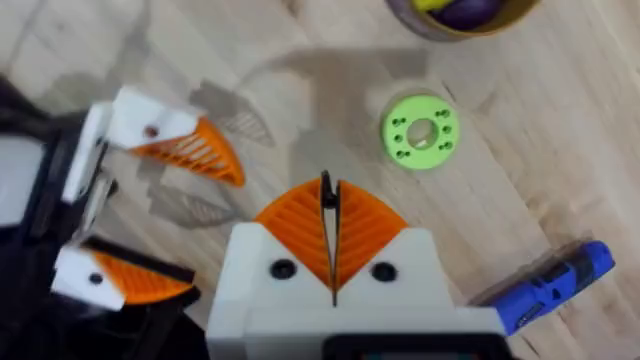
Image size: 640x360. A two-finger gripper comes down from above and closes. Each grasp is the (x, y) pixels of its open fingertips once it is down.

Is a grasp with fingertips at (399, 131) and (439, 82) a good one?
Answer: No

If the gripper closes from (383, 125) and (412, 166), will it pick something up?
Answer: No

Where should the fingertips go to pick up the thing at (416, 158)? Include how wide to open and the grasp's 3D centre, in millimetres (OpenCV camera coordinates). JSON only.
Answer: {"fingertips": [[416, 137], [421, 75]], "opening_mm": 72, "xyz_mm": [111, -80, 431]}

